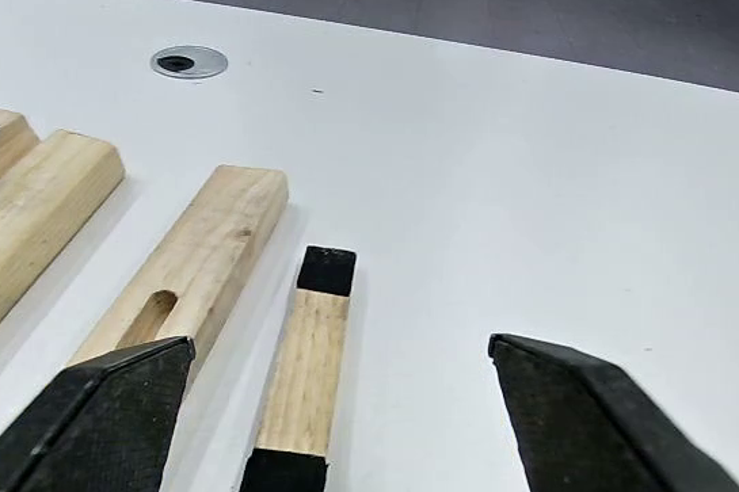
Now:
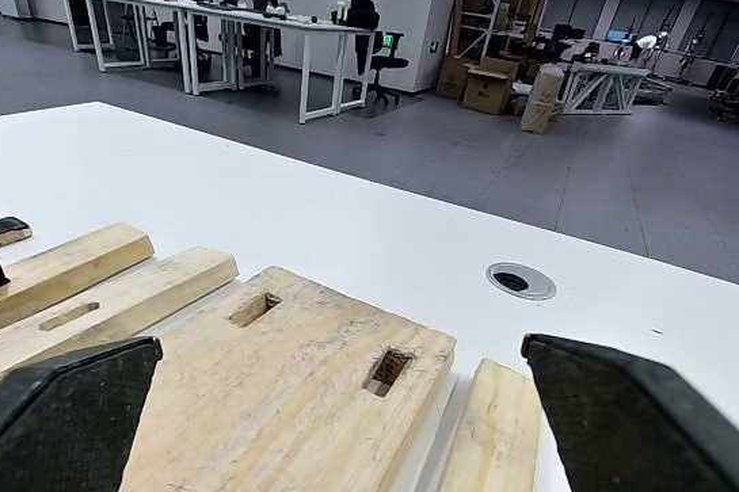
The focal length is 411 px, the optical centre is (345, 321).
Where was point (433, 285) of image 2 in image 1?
[75, 79]
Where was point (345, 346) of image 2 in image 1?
out of view
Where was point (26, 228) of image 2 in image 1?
out of view
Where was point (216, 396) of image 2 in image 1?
out of view
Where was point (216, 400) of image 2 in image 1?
out of view
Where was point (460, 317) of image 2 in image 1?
[92, 106]
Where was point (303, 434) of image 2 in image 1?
out of view
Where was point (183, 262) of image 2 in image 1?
out of view
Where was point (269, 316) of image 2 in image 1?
out of view
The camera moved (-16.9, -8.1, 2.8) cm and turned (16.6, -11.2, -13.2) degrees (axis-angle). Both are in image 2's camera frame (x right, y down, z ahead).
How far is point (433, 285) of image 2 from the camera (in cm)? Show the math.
Match in image 1: (75, 79)
Lens distortion: small
With the camera's turn undone = (75, 79) rotated by (-16.6, 11.2, 13.2) degrees = (238, 197)
Disparity in x = 238 - 433 = -195 px
Pixels from centre = 238 - 345 = -107 px
Depth = (focal length * move right - pixels from centre * move ahead) / disparity = (411 * (-16.9) - (-107) * 2.8) / (-195) = (-6945.9 - (-299.6)) / (-195) = -6646.3 / (-195) = 34.1 cm
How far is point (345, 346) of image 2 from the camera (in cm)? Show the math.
Match in image 1: out of view, so can't triangulate
Estimated depth: about 22.8 cm
